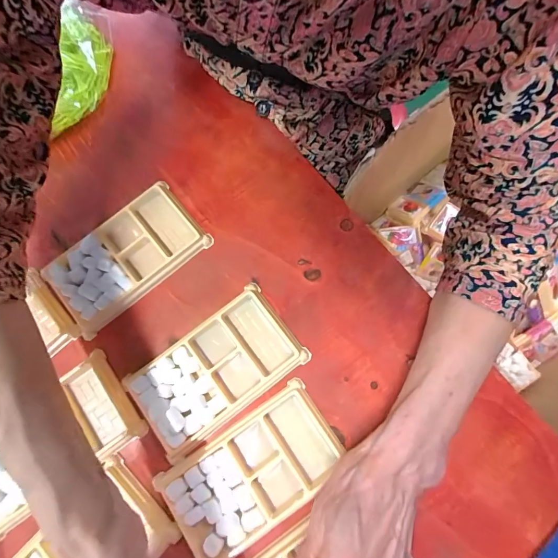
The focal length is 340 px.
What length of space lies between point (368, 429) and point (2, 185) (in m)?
0.319

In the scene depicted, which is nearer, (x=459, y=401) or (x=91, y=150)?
(x=459, y=401)

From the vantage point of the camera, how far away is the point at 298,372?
283mm

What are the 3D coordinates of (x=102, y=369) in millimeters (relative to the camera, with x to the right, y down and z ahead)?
(-148, 76, 282)

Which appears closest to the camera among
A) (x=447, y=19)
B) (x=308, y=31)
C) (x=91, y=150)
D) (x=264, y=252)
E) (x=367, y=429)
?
(x=447, y=19)

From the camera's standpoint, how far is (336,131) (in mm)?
357

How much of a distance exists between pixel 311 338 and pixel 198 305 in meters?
0.101

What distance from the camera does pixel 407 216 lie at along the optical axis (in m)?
0.610

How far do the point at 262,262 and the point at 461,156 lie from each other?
186 mm

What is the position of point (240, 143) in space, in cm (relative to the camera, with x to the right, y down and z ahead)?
(-3.8, -13.2, 33.5)

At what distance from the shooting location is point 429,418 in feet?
0.773

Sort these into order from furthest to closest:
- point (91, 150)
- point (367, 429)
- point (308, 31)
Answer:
point (91, 150) → point (367, 429) → point (308, 31)

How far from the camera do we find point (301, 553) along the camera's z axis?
227mm

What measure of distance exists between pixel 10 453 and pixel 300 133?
340 mm

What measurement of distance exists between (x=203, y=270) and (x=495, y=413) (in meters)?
0.267

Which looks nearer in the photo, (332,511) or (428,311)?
(332,511)

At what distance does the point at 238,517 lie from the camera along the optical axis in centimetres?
25.3

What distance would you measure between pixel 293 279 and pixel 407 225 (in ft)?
1.252

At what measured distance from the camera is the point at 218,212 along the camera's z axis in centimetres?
31.8

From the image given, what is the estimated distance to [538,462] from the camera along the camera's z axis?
26.6cm

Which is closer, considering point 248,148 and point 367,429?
point 367,429

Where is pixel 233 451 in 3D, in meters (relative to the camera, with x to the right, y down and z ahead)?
(-0.035, 0.133, 0.261)

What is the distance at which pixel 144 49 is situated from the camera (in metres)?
0.363
